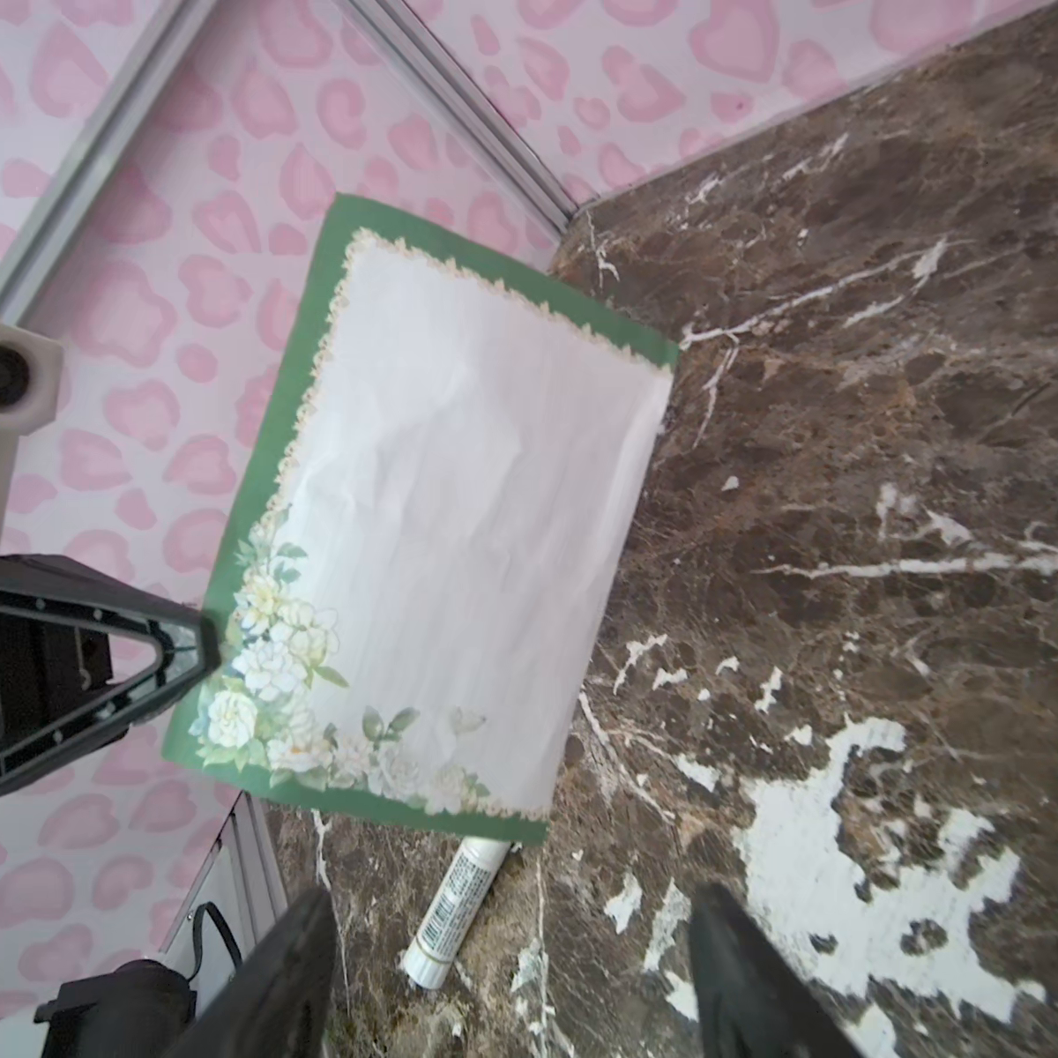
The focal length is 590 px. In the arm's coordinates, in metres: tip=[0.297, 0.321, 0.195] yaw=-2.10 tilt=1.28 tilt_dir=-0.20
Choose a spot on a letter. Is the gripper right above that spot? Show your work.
Letter: pixel (454, 549)
Spot straight below the gripper: (922, 947)
Gap right in the image ≈ -0.044 m
Gap up in the image ≈ 0.093 m
Image right, in the arm's axes = (cos(yaw), sin(yaw)) = (cos(-2.10), sin(-2.10)) = (-0.505, -0.863)
Image up, in the arm's axes = (-sin(yaw), cos(yaw)) = (0.863, -0.505)
Move = gap right × image right + gap up × image up = -0.044 × (-0.505, -0.863) + 0.093 × (0.863, -0.505) = (0.102, -0.009) m
Goal = tip + move = (0.297, 0.321) + (0.102, -0.009) = (0.399, 0.312) m
Distance to move = √(0.102² + (-0.009)²) = 0.102 m
Lined up (within 0.02 m)? 0.102 ≥ 0.02, so no
